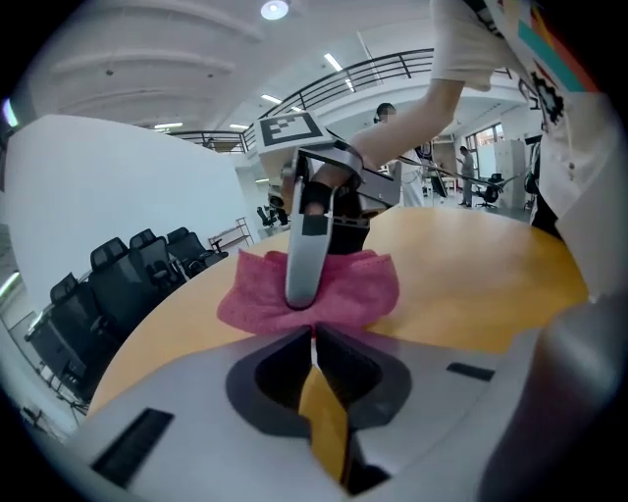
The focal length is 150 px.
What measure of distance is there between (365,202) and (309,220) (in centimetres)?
6.5

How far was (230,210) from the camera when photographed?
2.440 m

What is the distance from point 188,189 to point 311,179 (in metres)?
2.707

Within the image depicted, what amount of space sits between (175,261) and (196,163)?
1.775 metres

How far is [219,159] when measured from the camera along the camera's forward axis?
220.0cm

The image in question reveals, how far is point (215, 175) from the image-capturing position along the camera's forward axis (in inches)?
85.54

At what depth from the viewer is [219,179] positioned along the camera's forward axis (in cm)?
224.4

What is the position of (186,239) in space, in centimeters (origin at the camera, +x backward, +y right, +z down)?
(-173.8, -177.9, -17.0)

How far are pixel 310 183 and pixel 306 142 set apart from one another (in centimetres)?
3.4

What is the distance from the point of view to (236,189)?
8.384ft

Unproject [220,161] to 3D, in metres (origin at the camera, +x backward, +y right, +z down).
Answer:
(-2.220, -1.687, -1.666)

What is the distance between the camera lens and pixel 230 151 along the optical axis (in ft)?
12.632

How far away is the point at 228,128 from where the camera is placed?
519.9 centimetres

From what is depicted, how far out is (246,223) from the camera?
2.660 meters

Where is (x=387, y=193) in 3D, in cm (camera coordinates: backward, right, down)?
(-13.5, 7.5, -5.9)

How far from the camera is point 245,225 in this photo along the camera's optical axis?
262.3 cm
